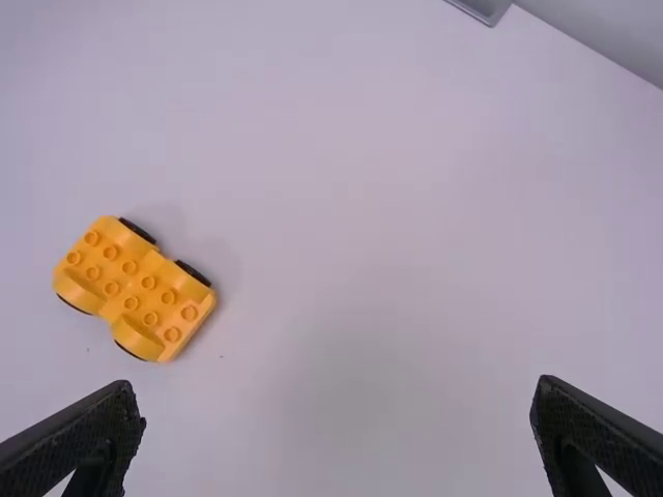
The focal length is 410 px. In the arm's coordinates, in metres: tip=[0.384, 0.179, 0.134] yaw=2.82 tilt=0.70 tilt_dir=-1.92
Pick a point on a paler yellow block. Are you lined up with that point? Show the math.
Paler yellow block: pixel (155, 300)
Going straight down, the gripper lands at: (331, 372)
Error right in the picture ≈ -0.107 m
Error up in the picture ≈ 0.043 m
Picture right, in the arm's axes = (cos(yaw), sin(yaw)) = (cos(2.82), sin(2.82)) = (-0.949, 0.316)
Picture up, in the arm's axes = (-sin(yaw), cos(yaw)) = (-0.316, -0.949)
Move = error right × picture right + error up × picture up = -0.107 × (-0.949, 0.316) + 0.043 × (-0.316, -0.949) = (0.088, -0.075) m
New position = tip + move = (0.384, 0.179) + (0.088, -0.075) = (0.472, 0.104) m
Length of the move = √(0.088² + (-0.075)²) = 0.116 m
Lined up (within 0.02 m)? 0.116 ≥ 0.02, so no
